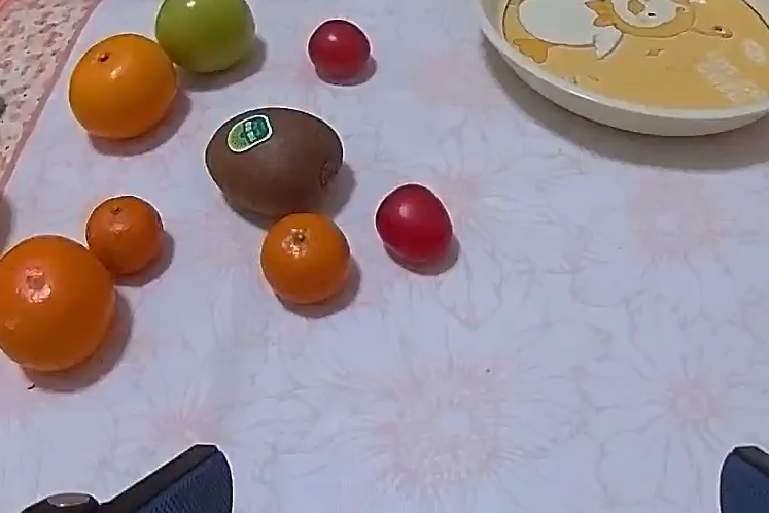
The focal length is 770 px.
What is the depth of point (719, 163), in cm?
37.3
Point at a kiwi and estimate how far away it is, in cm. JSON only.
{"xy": [273, 160], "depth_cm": 32.1}
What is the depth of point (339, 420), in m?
0.293
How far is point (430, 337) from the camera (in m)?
0.316
